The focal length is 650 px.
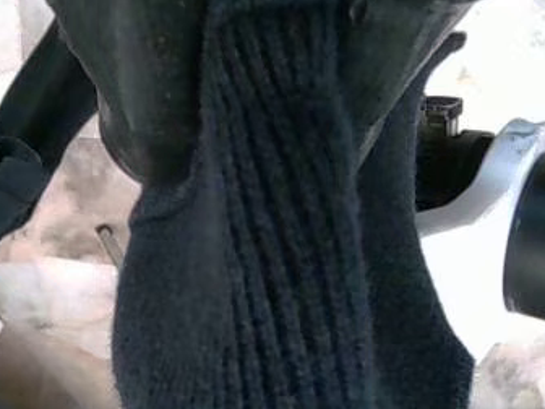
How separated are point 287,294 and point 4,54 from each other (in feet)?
3.476

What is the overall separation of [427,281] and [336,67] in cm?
3.8

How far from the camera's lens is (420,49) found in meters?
0.065

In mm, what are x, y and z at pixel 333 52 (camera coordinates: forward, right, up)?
(59, 5, 14)

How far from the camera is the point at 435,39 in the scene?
0.216ft

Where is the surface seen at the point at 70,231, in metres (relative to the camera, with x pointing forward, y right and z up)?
(1.185, -0.381, -0.051)

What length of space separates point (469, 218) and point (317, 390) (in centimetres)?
15.3

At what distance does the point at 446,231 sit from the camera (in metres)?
0.201

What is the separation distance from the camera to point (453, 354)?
0.082m

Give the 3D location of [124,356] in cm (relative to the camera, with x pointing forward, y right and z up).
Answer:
(7.4, -1.7, -1.8)

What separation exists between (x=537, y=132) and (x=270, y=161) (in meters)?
0.185

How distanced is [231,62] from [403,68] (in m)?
0.018

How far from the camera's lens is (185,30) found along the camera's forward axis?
0.204 feet

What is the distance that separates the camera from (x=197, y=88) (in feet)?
0.225

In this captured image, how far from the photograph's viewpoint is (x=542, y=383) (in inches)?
49.12

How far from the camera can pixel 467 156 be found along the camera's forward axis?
234mm

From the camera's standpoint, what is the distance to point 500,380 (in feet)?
4.139
